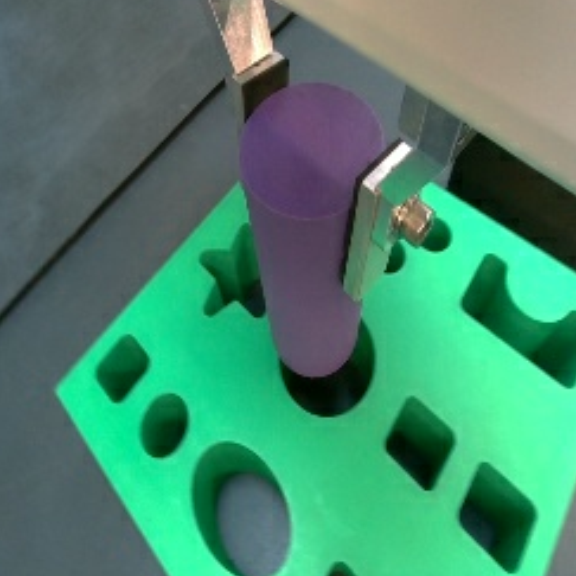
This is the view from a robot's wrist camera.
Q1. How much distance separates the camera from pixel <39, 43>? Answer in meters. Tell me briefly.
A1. 0.301m from the camera.

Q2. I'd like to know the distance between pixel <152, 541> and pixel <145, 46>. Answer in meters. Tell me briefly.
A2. Looks like 0.322m.

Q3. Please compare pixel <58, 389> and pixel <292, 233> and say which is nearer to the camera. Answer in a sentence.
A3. The closer one is pixel <292, 233>.

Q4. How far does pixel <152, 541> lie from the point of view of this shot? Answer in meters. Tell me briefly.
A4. Depth: 0.170m.

